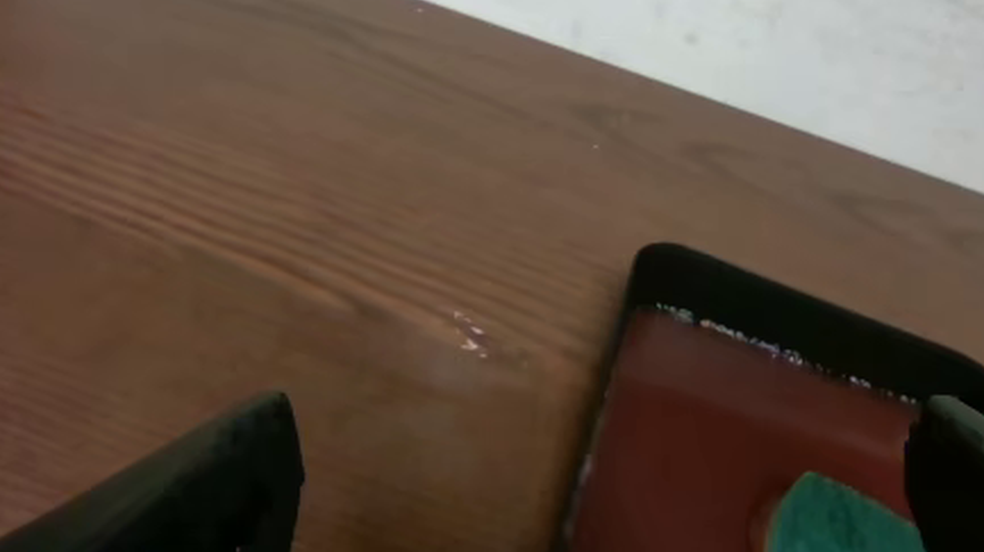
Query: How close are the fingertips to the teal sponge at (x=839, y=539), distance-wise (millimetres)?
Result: roughly 202mm
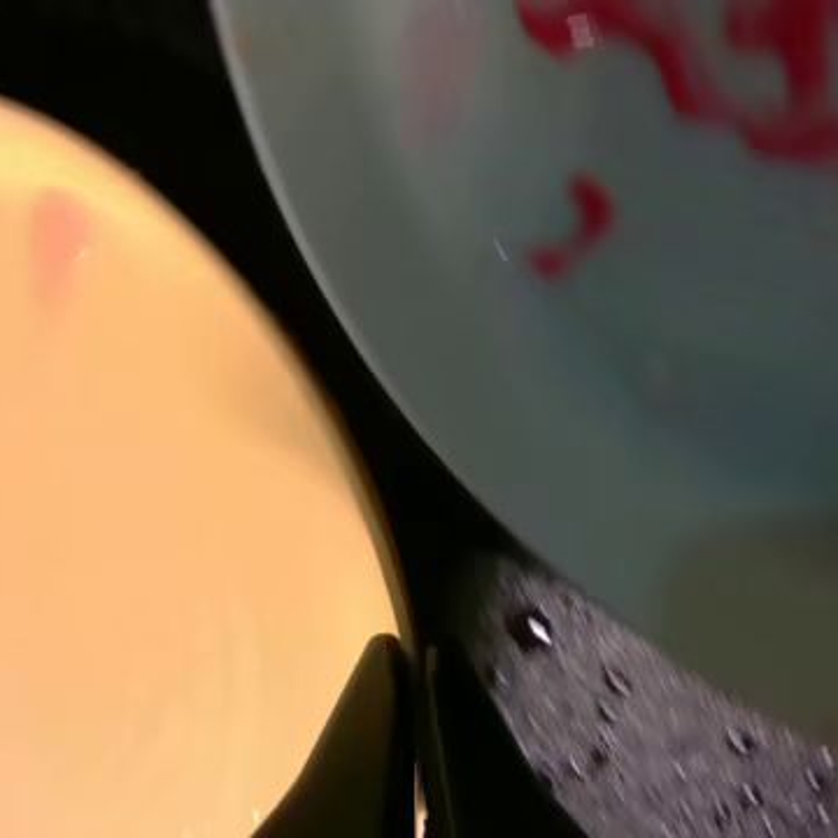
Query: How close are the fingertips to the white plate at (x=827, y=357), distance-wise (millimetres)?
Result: roughly 65mm
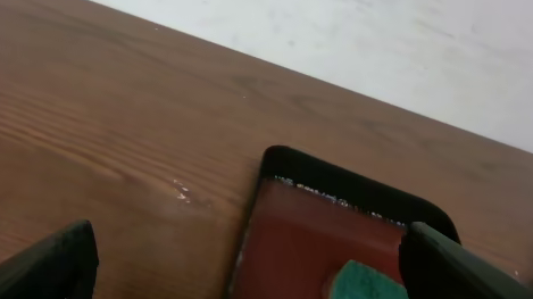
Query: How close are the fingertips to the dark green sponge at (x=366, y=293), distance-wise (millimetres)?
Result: roughly 202mm
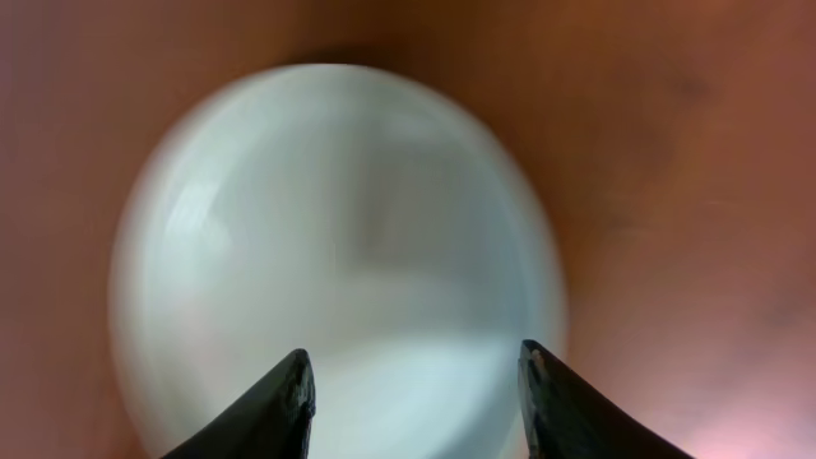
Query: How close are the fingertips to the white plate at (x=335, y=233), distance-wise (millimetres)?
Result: roughly 98mm
